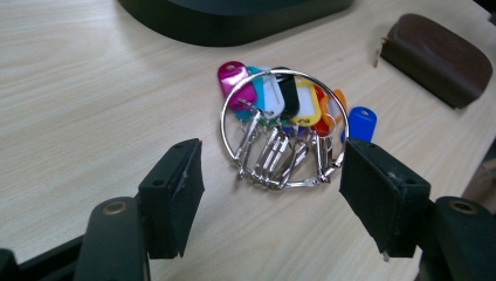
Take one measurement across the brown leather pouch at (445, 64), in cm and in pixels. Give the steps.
Physical size: about 10.2 cm
Edge pixels: (392, 27), (484, 91)
Size in pixels = sqrt((484 - 392)^2 + (91 - 27)^2) = 112 px
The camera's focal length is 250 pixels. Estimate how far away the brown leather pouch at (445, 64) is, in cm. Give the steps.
Distance = focal length * physical size / size in pixels = 250 * 10.2 / 112 = 22.8 cm
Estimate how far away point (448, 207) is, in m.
0.062
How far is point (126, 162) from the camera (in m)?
0.139
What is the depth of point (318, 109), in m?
0.175
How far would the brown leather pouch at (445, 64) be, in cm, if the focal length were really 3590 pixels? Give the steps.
Distance = focal length * physical size / size in pixels = 3590 * 10.2 / 112 = 326.9 cm
